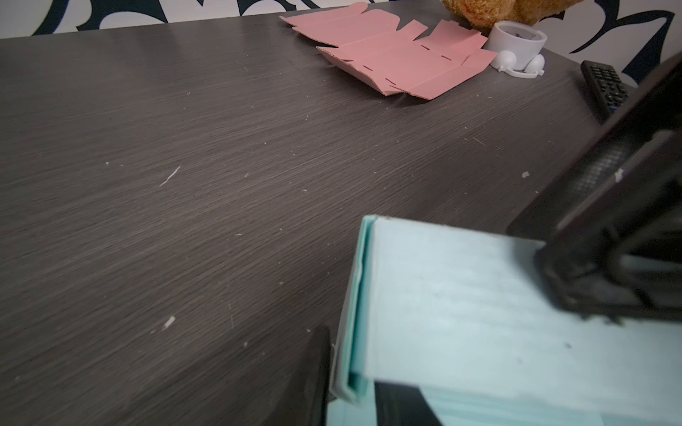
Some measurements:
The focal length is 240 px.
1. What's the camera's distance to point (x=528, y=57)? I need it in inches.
15 inches
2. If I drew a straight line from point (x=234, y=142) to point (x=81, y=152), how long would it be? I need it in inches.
5 inches
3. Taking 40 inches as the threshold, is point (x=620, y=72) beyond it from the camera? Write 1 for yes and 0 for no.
0
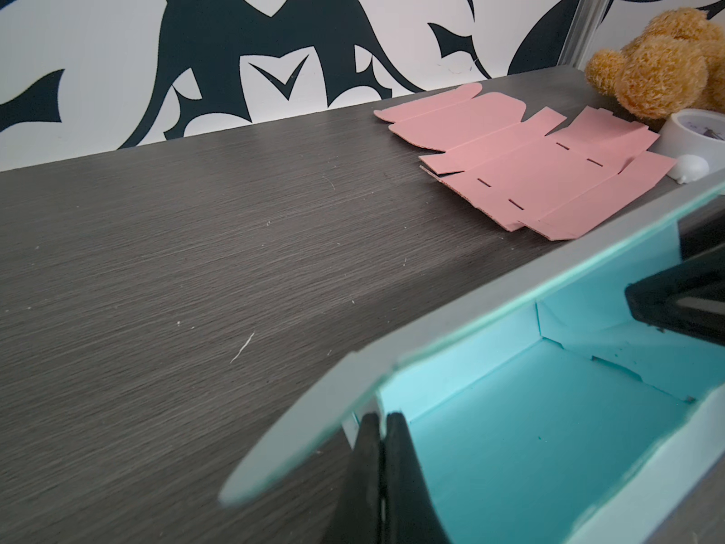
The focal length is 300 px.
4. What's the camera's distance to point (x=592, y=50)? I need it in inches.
23 inches
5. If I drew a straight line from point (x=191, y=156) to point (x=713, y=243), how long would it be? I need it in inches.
18 inches
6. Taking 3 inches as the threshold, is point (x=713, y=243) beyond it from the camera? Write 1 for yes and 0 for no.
1
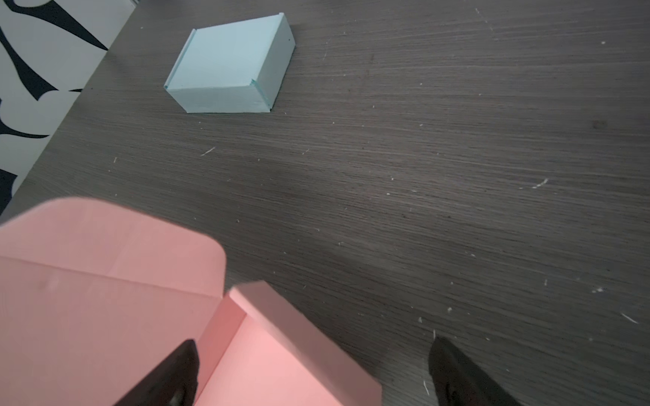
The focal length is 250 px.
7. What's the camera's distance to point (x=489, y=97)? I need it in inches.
9 inches
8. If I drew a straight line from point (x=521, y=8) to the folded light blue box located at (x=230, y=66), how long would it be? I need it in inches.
12 inches
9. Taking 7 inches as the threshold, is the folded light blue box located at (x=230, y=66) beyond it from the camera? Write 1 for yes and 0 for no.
1
